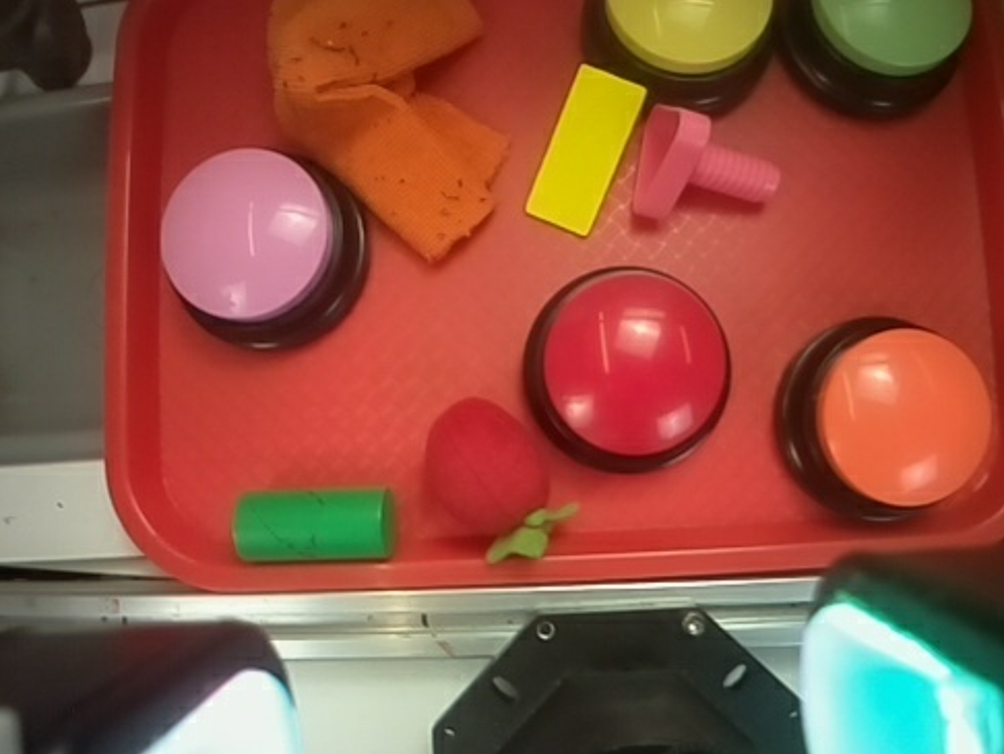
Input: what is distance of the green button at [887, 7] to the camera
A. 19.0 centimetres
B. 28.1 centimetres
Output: B
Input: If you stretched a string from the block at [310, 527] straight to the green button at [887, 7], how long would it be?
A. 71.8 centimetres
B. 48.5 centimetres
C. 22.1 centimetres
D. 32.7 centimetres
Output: D
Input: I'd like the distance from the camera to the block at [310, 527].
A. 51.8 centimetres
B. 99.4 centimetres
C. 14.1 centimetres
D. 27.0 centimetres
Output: D
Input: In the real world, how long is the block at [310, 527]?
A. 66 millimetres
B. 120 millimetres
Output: A
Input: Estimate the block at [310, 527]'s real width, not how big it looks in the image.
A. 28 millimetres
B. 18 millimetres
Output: A
